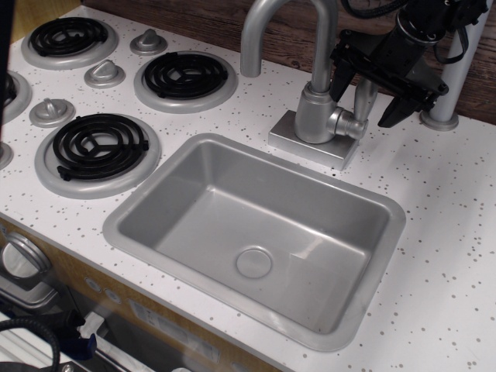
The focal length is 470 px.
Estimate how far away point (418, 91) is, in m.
0.405
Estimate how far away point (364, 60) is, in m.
0.417
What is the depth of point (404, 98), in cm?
41.1
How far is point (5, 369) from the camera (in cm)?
26.0
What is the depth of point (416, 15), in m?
0.348
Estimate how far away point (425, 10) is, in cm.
33.9
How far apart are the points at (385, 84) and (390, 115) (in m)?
0.030
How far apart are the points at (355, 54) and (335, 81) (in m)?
0.032
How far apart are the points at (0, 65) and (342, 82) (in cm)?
34.6
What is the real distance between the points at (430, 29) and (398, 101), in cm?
9.7
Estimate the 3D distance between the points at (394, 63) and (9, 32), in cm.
33.0
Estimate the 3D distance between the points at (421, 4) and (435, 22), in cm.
1.7
